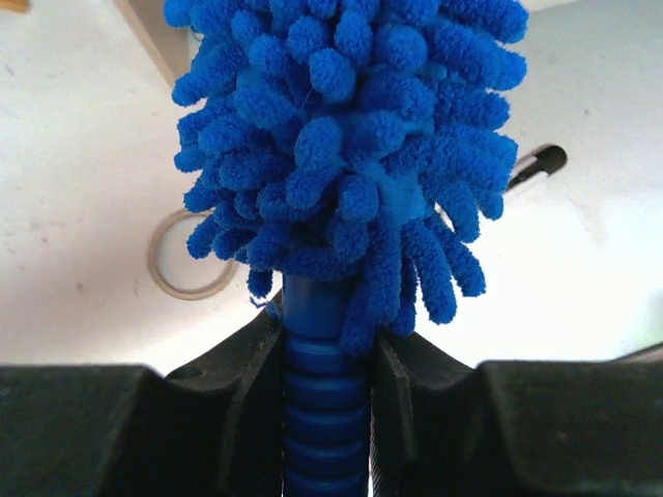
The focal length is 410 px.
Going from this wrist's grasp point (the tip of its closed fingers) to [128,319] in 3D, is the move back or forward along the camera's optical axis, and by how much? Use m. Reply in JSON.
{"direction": "forward", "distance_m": 0.250}

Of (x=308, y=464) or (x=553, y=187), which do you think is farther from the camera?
(x=553, y=187)

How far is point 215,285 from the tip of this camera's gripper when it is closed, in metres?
0.280

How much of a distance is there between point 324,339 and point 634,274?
44.3 cm

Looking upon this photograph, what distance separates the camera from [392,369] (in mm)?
78

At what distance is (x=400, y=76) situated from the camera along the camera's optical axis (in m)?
0.084

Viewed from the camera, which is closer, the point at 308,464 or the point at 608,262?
the point at 308,464

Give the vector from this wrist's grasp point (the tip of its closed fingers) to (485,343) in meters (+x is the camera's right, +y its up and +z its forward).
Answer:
(0.154, -0.076, 0.252)

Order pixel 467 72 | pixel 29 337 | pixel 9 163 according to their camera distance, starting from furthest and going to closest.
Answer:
pixel 9 163 > pixel 29 337 > pixel 467 72

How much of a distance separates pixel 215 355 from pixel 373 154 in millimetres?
54

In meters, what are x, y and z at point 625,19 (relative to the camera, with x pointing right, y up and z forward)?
(0.336, 0.263, 0.463)

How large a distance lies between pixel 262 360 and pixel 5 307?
0.444m

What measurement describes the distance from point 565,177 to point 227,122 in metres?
0.437

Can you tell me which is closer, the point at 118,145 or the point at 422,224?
the point at 422,224

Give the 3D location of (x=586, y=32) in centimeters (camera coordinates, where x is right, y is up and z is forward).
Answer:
(29.1, 24.6, 45.9)

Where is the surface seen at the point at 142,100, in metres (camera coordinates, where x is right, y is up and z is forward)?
(-0.205, 0.159, 0.437)

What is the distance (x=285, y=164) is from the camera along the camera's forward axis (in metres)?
0.094

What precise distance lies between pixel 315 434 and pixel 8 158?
486 mm

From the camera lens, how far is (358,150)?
8.7 centimetres

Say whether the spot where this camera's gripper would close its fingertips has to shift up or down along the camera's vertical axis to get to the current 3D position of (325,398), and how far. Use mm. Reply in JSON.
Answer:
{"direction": "down", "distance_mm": 20}

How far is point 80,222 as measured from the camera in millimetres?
414

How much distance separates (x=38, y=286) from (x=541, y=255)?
1.673 feet

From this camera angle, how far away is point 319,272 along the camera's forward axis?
0.096m

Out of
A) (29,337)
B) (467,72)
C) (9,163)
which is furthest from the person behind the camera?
(9,163)

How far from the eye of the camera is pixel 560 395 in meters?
0.033

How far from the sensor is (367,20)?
0.279ft

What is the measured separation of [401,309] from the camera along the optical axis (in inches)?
3.96
